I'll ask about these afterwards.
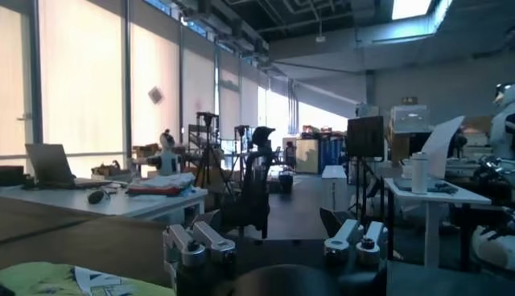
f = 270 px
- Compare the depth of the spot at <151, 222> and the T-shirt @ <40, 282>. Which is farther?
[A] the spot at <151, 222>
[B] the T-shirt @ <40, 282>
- A
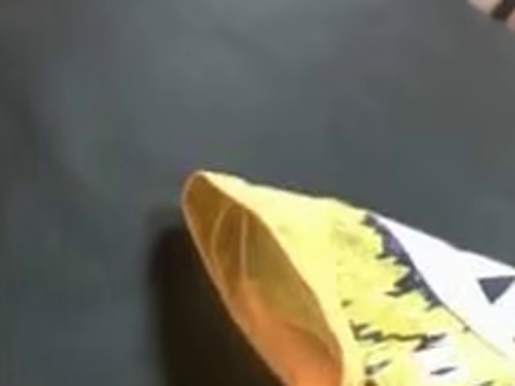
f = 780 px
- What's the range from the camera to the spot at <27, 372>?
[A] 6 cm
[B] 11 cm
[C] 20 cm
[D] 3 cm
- C
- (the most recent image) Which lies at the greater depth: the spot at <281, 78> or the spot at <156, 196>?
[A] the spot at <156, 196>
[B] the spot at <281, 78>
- B
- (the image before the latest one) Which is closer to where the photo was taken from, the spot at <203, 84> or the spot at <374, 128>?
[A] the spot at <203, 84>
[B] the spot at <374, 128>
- B
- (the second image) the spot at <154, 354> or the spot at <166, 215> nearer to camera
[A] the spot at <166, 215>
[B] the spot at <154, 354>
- B
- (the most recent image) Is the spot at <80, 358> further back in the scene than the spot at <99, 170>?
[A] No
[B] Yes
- A
